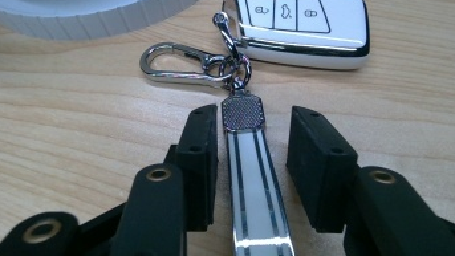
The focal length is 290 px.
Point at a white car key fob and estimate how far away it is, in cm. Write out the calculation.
Location: (301, 27)
Edge pixels: (235, 28), (368, 28)
Apparent size = 368 - 235 = 133 px
True size ≈ 5.7 cm
Depth = focal length * true size / apparent size = 290 * 5.7 / 133 = 12.4 cm
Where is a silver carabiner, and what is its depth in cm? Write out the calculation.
Location: (218, 63)
Edge pixels: (141, 59), (235, 68)
Apparent size = sqrt((235 - 141)^2 + (68 - 59)^2) = 94 px
True size ≈ 4.5 cm
Depth = focal length * true size / apparent size = 290 * 4.5 / 94 = 13.9 cm
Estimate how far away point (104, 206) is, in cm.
10.6
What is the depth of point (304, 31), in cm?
12.3
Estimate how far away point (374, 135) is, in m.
0.11
